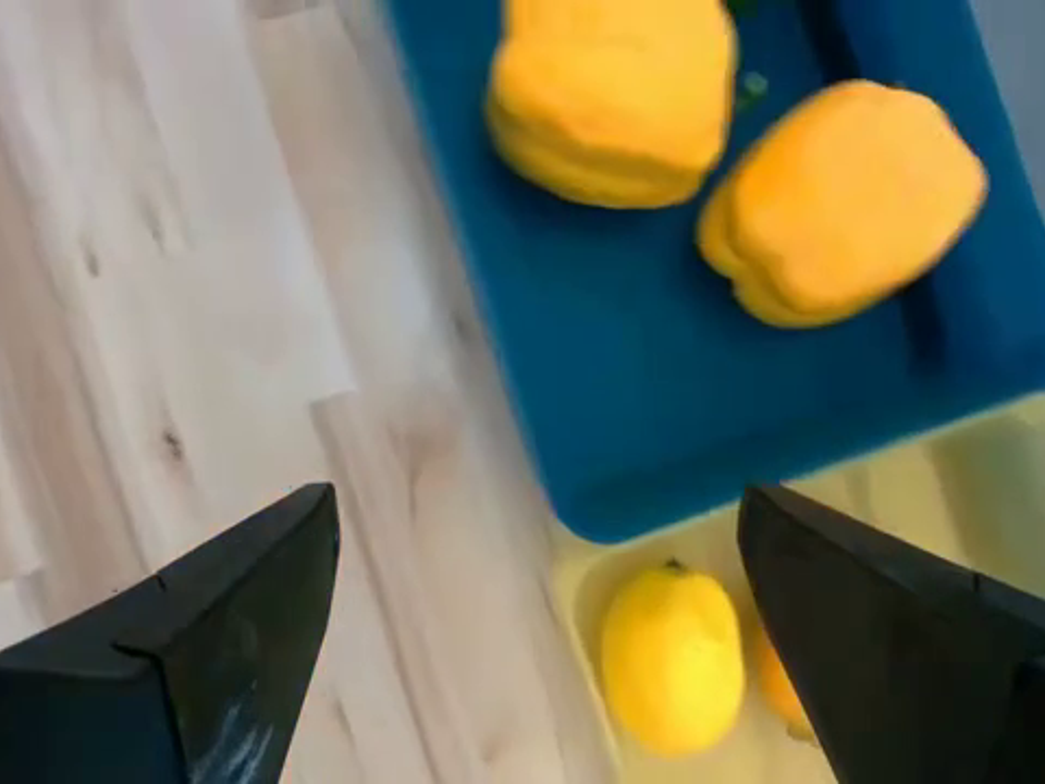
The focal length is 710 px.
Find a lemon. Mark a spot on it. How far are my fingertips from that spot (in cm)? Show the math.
Where the fingertips would meet: at (546, 520), depth ≈ 10.9 cm
Lemon: at (671, 630), depth ≈ 23.8 cm
Forward = object depth - fingertip depth = 23.8 - 10.9 = 12.9 cm
Right of the fingertips ≈ 5.5 cm
Down from the fingertips ≈ 5.9 cm
Straight-line distance = √(forward² + right² + down²) = √(12.9² + 5.5² + 5.9²) = 15.2 cm
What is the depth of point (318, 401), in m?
0.271
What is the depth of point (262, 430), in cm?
26.8
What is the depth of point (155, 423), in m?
0.264
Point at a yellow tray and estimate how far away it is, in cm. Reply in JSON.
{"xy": [991, 491], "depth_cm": 27.7}
